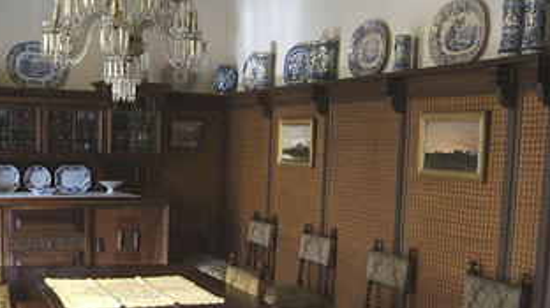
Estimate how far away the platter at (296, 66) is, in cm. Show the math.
Edges: (298, 43), (294, 84)
Actual size ≈ 30.9 cm
Size in the image = √((298 - 294)² + (84 - 43)²) = 41 px
Focal length ≈ 710 px
Distance = focal length × actual size / size in the image = 710 × 30.9 / 41 = 535.1 cm
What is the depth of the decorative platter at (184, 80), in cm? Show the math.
Edges: (168, 80), (196, 80)
Actual size ≈ 26.3 cm
Size in the image = 196 - 168 = 28 px
Distance = focal length × actual size / size in the image = 710 × 26.3 / 28 = 666.9 cm
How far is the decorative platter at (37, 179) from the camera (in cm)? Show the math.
Edges: (23, 179), (52, 179)
Actual size ≈ 25.0 cm
Size in the image = 52 - 23 = 29 px
Distance = focal length × actual size / size in the image = 710 × 25.0 / 29 = 612.1 cm
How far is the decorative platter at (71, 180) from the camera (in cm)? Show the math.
Edges: (54, 179), (92, 179)
Actual size ≈ 32.3 cm
Size in the image = 92 - 54 = 38 px
Distance = focal length × actual size / size in the image = 710 × 32.3 / 38 = 603.5 cm
